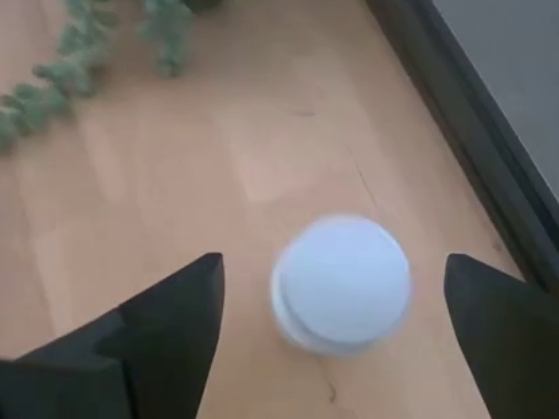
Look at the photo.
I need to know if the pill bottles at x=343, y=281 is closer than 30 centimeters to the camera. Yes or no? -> Yes.
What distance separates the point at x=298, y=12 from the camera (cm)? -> 23.1 centimeters.
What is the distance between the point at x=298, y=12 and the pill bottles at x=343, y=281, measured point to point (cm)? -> 16.8 centimeters.
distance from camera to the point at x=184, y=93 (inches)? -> 8.4 inches.
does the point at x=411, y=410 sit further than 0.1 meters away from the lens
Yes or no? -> Yes.
